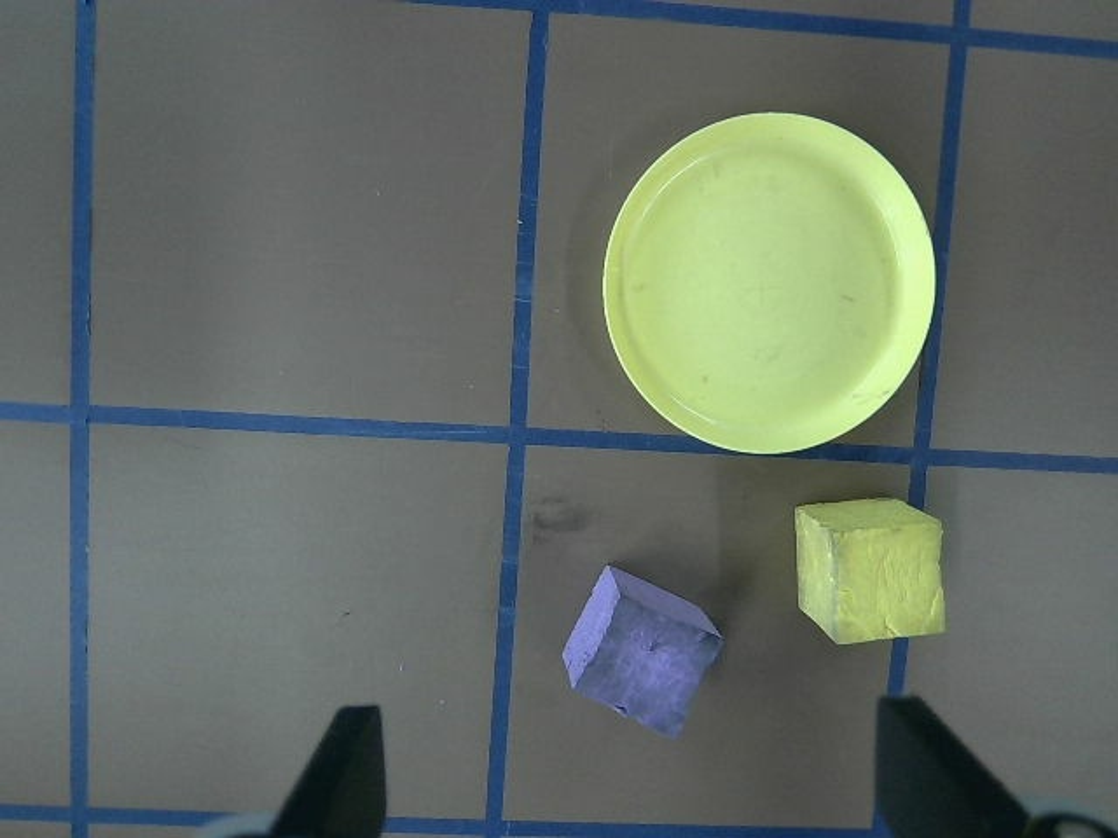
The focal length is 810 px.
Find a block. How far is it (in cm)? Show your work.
Position in the image: (641, 646)
Edge pixels: (578, 619), (700, 680)
Apparent size = √((700 − 578)² + (680 − 619)²) = 136 px
Actual size ≈ 7.7 cm
Depth = focal length × actual size / apparent size = 810 × 7.7 / 136 = 45.9 cm
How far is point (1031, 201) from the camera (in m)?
0.47
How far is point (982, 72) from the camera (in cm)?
45.6
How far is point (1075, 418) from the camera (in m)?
0.48
